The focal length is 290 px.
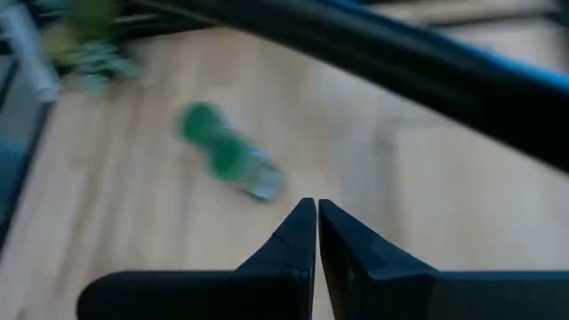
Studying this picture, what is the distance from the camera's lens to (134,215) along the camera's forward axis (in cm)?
37.3

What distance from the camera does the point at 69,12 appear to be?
1.255 feet

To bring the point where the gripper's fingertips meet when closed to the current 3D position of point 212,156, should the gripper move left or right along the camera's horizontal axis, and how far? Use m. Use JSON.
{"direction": "left", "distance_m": 0.078}

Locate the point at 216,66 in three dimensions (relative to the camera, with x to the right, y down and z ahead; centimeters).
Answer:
(-10.8, -14.4, 43.3)

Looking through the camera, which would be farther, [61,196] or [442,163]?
[61,196]

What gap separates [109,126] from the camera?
0.433 meters

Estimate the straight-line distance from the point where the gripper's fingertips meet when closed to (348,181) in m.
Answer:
0.232

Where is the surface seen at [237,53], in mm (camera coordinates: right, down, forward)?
(-76, -162, 433)

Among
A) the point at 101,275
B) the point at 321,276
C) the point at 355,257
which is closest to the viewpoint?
the point at 355,257

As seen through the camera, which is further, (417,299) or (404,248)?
(404,248)

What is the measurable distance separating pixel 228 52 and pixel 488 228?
395 millimetres

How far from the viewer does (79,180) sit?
408 millimetres

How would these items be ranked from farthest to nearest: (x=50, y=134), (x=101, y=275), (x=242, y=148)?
(x=50, y=134)
(x=101, y=275)
(x=242, y=148)

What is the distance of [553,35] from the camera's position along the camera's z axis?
13.62 inches

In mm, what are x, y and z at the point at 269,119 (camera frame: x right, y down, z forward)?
(-25, -56, 382)

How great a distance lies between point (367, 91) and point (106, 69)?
0.372m

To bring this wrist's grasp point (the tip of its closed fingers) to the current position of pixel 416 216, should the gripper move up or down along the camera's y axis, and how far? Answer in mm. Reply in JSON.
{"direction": "down", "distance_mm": 32}

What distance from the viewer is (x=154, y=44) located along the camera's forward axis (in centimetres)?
47.3

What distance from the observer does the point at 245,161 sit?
0.810 feet

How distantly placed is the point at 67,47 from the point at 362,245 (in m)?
0.499

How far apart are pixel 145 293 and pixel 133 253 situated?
37.8 cm

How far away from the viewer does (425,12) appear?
1.294 ft

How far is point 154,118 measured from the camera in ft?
1.384

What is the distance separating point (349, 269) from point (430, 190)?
23.3 cm

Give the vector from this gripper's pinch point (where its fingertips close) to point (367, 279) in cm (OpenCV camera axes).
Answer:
(0.5, 0.5, -5.3)

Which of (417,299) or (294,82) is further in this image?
(294,82)

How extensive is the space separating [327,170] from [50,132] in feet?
1.448
